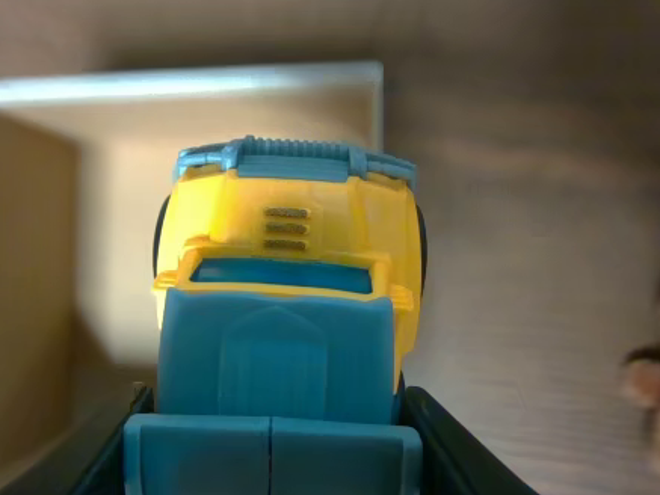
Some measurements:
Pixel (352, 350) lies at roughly 0.080 m from the camera.
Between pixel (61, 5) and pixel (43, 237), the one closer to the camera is pixel (43, 237).
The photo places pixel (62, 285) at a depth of 0.282 m.
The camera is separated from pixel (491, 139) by 0.284 m.
